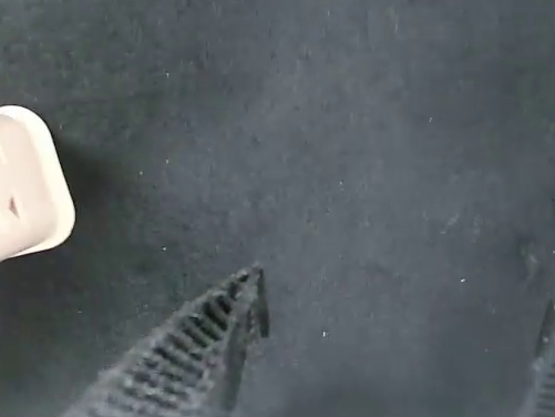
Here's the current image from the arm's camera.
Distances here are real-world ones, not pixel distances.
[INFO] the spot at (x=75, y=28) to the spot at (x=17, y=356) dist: 17.1 centimeters
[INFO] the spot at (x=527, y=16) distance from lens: 24.6 centimeters
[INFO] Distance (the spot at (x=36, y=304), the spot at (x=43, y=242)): 3.7 centimeters
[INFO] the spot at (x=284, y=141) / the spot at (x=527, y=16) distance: 13.5 centimeters
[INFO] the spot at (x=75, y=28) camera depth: 24.9 centimeters
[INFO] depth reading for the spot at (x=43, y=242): 25.5 centimeters
